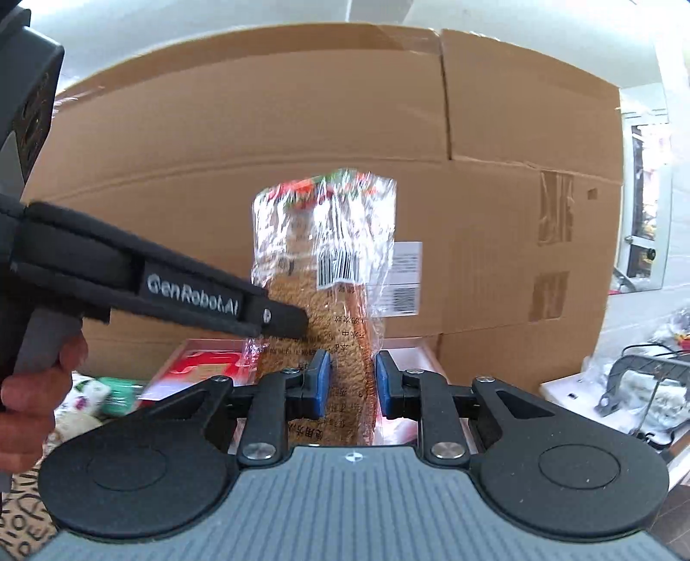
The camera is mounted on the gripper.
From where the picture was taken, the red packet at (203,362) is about 33.8cm away.
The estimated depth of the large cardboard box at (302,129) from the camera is 31.6cm.
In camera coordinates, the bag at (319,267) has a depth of 16.6cm.
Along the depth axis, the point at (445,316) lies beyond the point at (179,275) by 31.8cm.
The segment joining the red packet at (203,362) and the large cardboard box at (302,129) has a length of 28.5cm.
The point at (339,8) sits 110.2cm from the camera.
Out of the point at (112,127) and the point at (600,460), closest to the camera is the point at (600,460).
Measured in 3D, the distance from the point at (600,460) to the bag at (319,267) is 14.7cm.
